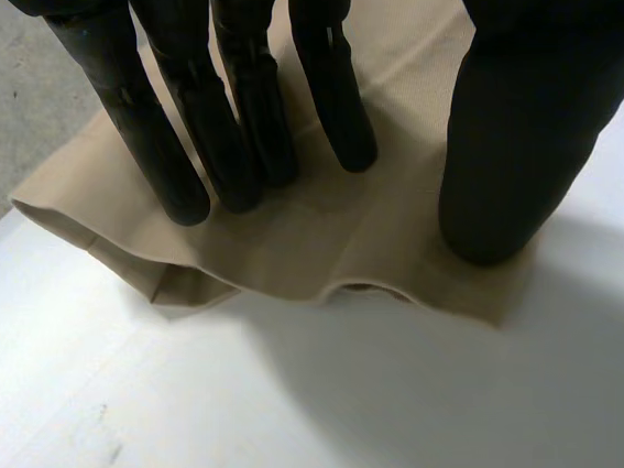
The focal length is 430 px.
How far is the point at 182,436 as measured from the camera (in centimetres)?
13.3

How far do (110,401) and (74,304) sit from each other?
0.096m

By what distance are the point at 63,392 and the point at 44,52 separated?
0.566m

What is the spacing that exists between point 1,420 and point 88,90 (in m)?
0.543

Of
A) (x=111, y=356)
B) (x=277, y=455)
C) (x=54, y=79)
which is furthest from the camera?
(x=54, y=79)

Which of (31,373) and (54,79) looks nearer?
(31,373)

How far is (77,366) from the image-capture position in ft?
0.627

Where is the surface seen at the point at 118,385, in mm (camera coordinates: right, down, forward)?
(-74, 58, 165)

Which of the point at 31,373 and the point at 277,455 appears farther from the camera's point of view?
the point at 31,373

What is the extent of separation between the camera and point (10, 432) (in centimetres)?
18.7

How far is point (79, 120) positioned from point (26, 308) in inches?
17.31

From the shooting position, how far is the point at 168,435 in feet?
0.445

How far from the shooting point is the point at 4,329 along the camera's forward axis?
26.9 centimetres

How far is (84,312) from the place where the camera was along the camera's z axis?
0.223 m

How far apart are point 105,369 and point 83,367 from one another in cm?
1.8

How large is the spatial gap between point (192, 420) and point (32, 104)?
618 millimetres

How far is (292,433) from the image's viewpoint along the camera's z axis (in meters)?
0.115

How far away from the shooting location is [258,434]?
0.119 meters

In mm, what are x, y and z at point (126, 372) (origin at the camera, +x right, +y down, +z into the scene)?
(-73, 54, 168)

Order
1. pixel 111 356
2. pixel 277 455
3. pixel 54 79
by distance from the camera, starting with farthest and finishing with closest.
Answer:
pixel 54 79 → pixel 111 356 → pixel 277 455

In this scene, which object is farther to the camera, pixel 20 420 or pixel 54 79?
pixel 54 79

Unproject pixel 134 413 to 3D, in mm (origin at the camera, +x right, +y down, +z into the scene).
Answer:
(-62, 63, 150)

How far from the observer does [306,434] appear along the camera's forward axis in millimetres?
112
